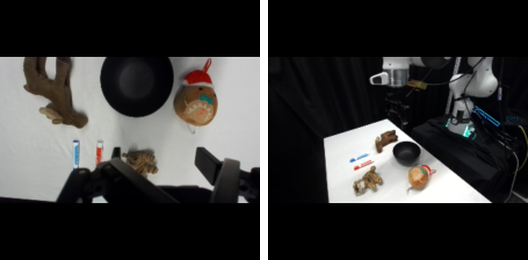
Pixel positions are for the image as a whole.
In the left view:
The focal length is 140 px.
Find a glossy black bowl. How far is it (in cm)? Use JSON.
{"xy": [137, 85], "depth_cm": 39.0}
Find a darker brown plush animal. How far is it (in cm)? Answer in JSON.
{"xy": [54, 93], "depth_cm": 35.7}
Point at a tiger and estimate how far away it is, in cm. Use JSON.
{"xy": [140, 160], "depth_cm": 43.7}
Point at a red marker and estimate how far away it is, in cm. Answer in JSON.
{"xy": [99, 152], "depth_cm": 45.1}
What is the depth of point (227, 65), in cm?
37.7
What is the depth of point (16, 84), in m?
0.398
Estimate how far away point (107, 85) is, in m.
0.357
